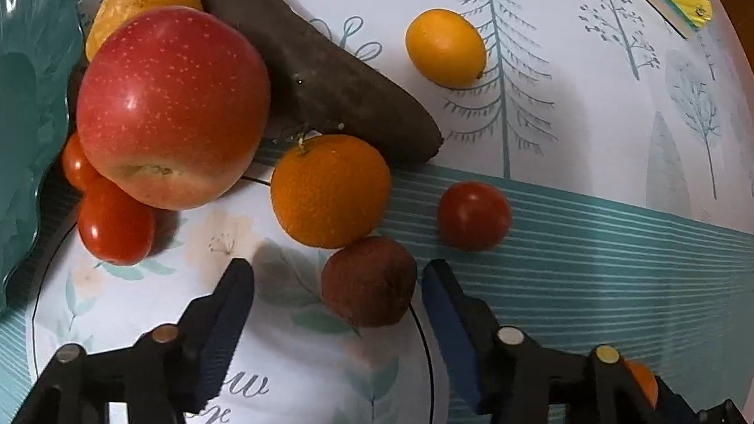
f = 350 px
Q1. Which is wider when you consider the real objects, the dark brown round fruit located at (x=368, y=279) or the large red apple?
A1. the large red apple

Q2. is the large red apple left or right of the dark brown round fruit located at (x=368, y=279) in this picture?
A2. left

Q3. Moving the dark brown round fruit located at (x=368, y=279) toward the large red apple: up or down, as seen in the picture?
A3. up

